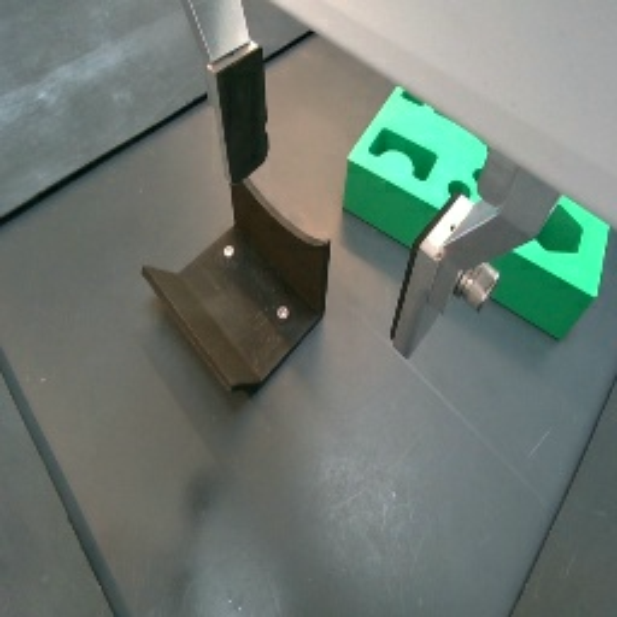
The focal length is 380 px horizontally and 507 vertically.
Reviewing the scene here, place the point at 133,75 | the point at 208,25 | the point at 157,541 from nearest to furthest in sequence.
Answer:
1. the point at 208,25
2. the point at 157,541
3. the point at 133,75

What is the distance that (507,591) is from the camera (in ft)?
0.813

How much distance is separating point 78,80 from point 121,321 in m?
0.230

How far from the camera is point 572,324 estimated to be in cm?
32.0

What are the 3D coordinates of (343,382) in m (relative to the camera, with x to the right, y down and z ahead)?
(0.035, 0.046, 0.315)

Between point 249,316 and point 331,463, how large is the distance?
0.387 feet

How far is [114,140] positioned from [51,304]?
0.551 ft

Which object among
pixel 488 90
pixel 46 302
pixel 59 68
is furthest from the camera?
pixel 59 68

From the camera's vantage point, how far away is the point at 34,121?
0.395 m

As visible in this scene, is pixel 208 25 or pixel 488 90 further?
pixel 208 25

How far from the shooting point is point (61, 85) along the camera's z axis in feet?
1.332

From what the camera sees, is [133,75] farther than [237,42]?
Yes

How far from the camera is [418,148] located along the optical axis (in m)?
0.381

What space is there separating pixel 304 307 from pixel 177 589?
18.8cm

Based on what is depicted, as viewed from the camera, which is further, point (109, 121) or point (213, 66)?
point (109, 121)

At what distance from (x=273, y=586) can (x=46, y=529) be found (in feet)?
0.491

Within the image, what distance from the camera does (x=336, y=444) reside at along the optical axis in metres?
0.291

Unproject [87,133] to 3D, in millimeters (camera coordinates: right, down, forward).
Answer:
(-239, -147, 417)

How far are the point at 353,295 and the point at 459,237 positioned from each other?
25.2 centimetres

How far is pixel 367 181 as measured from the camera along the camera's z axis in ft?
1.208

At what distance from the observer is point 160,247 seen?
1.233 feet

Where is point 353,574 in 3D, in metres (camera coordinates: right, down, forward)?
(0.035, 0.134, 0.251)

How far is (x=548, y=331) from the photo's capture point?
33.8cm
